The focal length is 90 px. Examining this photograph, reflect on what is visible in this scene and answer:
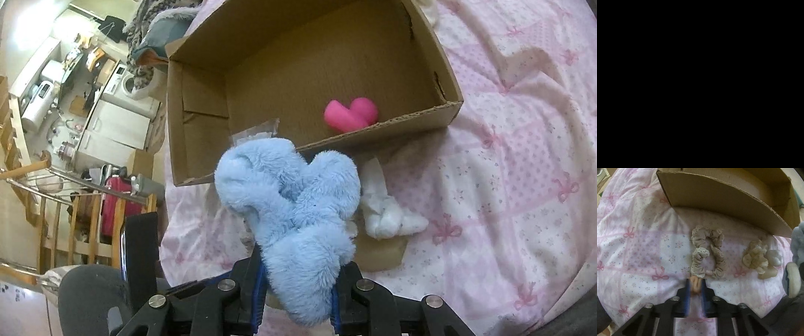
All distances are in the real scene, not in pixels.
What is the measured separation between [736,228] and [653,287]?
164mm

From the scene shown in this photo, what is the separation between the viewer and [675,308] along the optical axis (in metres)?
0.063

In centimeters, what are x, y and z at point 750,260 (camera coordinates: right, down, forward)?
(9.0, 1.3, 14.0)

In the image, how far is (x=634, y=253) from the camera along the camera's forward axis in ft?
0.343

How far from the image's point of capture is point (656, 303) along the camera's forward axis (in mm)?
93

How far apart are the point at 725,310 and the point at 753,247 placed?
12.6cm

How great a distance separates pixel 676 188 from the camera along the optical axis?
74 mm

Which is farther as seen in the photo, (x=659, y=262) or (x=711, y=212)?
(x=711, y=212)

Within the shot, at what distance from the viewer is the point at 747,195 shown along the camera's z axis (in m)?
0.064

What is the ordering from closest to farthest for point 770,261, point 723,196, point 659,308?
point 659,308
point 723,196
point 770,261

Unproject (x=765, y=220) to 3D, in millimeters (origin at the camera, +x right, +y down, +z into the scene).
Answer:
(105, -53, 109)

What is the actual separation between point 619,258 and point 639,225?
0.064 metres

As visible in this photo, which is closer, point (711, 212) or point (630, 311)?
point (630, 311)

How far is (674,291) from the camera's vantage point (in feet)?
0.350

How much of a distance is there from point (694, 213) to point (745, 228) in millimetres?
101

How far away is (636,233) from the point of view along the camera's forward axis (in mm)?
106

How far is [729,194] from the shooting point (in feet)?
0.243

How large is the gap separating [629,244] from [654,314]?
10.9 centimetres

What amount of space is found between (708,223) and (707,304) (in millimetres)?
116

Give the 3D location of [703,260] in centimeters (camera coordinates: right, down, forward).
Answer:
(0.4, 1.2, 12.8)

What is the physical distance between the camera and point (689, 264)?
12.1 centimetres

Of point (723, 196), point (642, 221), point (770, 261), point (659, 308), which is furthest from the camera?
point (770, 261)

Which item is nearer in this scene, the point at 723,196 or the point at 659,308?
the point at 659,308
